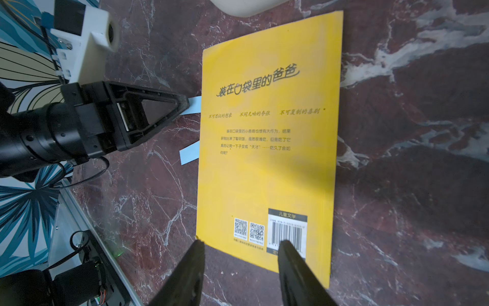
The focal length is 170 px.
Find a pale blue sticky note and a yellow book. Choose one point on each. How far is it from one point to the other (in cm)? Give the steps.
Pale blue sticky note: pixel (189, 153), depth ~ 24.0 cm
Yellow book: pixel (270, 73), depth ~ 16.1 cm
Gap across the image ~ 12.3 cm
Depth gap = 24.0 - 16.1 = 7.9 cm
Straight-line distance = sqrt(gap across the image**2 + depth gap**2) = sqrt(12.3**2 + 7.9**2) = 14.6 cm
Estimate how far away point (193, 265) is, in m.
0.075
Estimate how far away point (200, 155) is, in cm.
20.6
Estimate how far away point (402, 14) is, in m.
0.128
